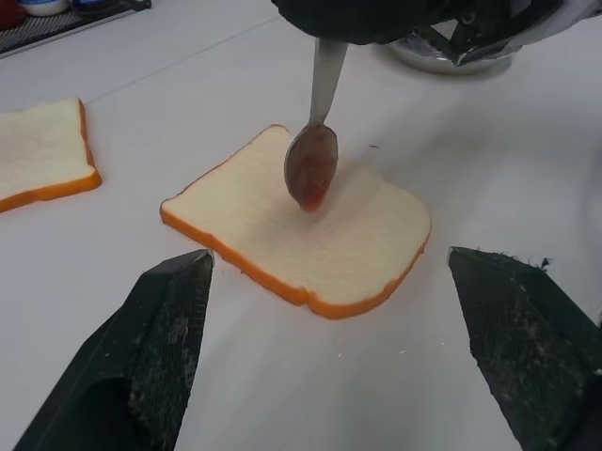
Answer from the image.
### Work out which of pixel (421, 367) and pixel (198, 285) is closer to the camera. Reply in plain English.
Pixel (198, 285) is closest.

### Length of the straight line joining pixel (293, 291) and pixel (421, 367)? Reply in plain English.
Straight line: 6.8 centimeters.

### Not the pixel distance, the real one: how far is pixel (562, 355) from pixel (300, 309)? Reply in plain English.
Roughly 13.5 centimeters in a straight line.

